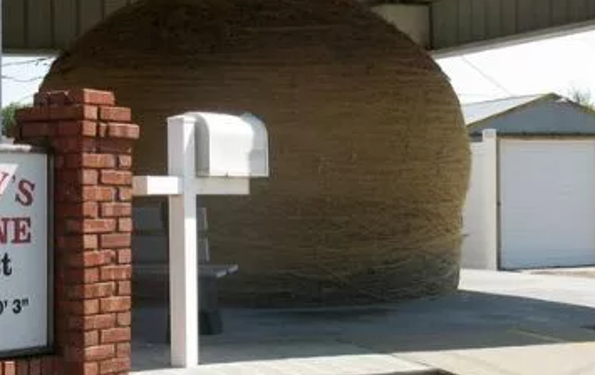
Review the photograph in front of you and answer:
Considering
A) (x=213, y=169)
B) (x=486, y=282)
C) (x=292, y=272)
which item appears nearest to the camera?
(x=213, y=169)

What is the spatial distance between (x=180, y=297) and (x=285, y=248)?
14.8ft

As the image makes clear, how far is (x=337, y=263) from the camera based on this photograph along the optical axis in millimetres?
13471

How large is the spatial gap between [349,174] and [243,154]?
175 inches

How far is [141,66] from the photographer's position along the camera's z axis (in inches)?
526

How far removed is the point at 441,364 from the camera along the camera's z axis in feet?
31.0

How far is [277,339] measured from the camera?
10.7m

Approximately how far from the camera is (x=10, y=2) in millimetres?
19390

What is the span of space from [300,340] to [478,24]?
1055 cm

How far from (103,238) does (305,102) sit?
240 inches

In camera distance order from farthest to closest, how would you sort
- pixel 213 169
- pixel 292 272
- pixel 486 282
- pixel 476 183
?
pixel 476 183, pixel 486 282, pixel 292 272, pixel 213 169

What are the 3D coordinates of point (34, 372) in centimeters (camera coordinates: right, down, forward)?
(-157, 111, 731)

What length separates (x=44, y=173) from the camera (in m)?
7.48

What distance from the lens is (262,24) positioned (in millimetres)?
13636

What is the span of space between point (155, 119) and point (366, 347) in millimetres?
4108

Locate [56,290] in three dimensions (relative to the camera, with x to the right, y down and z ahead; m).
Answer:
(-1.47, 0.63, 7.48)

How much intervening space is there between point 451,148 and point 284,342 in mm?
4891

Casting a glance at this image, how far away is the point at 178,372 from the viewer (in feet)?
28.1

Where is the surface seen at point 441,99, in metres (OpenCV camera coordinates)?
(1.68, -1.03, 14.58)

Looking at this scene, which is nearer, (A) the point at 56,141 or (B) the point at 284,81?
(A) the point at 56,141

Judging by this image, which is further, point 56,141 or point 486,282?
point 486,282

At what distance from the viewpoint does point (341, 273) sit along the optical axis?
13.5 metres

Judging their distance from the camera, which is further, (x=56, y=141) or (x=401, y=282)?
(x=401, y=282)
